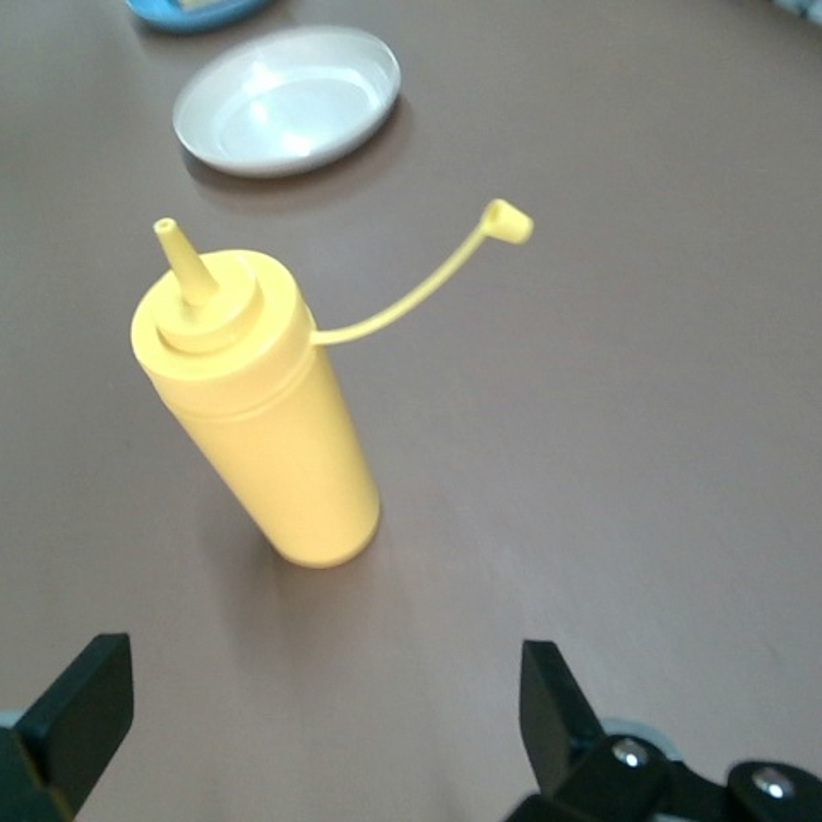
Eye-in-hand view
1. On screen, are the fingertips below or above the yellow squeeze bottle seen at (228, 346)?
below
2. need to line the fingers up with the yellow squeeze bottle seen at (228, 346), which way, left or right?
left
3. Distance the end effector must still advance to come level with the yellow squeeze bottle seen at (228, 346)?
roughly 6.1 cm
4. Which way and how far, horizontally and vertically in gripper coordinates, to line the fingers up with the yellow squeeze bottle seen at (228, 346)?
left by 3.6 cm, up by 7.5 cm
